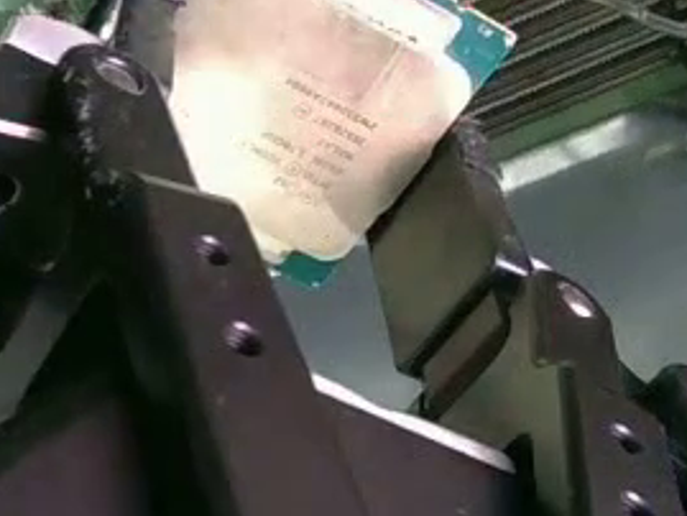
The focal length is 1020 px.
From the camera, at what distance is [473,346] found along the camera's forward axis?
0.428 feet

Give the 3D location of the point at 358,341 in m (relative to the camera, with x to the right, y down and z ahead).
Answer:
(0.003, 0.020, 0.256)

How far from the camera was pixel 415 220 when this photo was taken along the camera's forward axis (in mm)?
153

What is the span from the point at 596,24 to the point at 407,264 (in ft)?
0.450

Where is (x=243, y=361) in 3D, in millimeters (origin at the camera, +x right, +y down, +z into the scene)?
(-8, 8, 80)

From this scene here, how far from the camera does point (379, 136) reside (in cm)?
15.1

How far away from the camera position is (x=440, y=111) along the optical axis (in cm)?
14.9

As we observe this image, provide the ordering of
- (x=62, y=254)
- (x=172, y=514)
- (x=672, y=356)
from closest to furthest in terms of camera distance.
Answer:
(x=172, y=514) < (x=62, y=254) < (x=672, y=356)

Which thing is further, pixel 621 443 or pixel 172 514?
pixel 621 443

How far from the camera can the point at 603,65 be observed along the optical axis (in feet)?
0.879

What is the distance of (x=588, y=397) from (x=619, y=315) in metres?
0.132

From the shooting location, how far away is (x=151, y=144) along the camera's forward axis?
0.103 metres

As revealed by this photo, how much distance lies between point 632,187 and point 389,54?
138mm

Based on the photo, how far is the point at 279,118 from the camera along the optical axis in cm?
14.7

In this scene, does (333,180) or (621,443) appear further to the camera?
(333,180)

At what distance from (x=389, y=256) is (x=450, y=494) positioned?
0.067 metres

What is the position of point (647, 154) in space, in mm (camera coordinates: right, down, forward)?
(78, -27, 271)

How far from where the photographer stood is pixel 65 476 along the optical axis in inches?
2.80

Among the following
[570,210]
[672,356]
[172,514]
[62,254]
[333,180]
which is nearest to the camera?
[172,514]

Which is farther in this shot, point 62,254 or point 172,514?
point 62,254

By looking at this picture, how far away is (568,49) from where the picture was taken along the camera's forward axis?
0.263 metres
